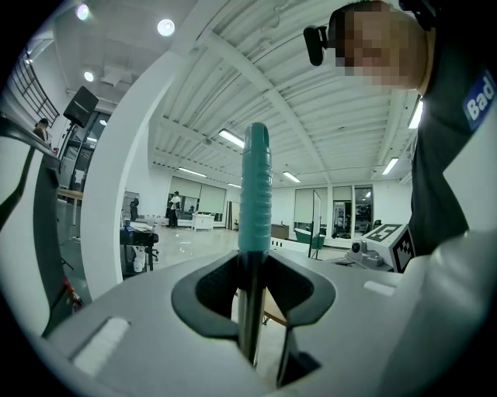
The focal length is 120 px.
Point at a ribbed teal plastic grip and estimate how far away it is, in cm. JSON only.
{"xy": [254, 237], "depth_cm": 8.0}
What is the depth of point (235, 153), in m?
3.267
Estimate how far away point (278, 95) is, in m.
1.351
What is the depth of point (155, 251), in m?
2.077
